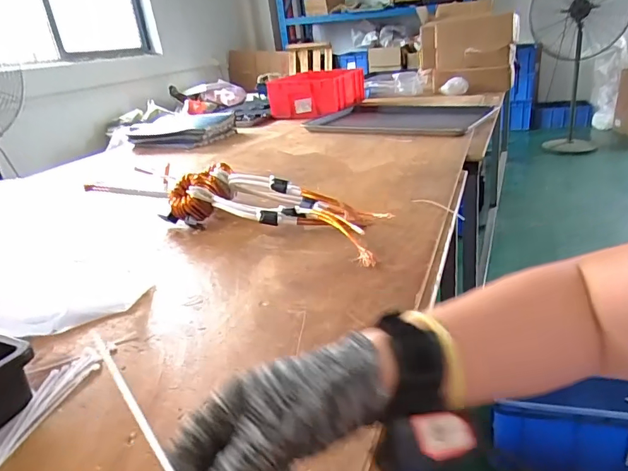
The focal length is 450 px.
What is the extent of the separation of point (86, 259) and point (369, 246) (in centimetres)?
48.2

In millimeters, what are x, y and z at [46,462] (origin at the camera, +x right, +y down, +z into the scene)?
(-221, 188, 395)

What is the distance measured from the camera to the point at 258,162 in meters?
1.201

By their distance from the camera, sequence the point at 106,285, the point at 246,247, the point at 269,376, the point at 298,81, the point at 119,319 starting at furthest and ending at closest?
the point at 298,81, the point at 246,247, the point at 106,285, the point at 119,319, the point at 269,376

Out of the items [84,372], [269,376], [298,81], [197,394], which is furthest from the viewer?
[298,81]

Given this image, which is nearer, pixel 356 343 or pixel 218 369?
pixel 356 343

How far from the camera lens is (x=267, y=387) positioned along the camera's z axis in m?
0.263

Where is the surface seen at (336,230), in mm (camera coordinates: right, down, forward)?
(37, -8, 719)

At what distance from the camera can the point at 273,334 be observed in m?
0.510

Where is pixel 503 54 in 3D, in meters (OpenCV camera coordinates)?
(0.819, -0.783, 1.876)

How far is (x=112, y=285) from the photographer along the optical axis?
666 mm

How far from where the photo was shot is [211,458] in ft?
0.850

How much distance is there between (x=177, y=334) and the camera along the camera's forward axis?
54.5 centimetres

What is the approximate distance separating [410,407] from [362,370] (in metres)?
0.042

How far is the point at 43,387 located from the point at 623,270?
0.543 metres

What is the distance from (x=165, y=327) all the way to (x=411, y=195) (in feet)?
1.642

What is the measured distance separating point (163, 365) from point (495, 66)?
1.922m

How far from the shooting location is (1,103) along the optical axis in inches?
81.65

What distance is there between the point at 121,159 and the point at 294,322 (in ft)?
3.929

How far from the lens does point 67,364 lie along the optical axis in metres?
0.509

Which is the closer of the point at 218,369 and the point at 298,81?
the point at 218,369

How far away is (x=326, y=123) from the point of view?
1.547 m

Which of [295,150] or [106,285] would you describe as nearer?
[106,285]
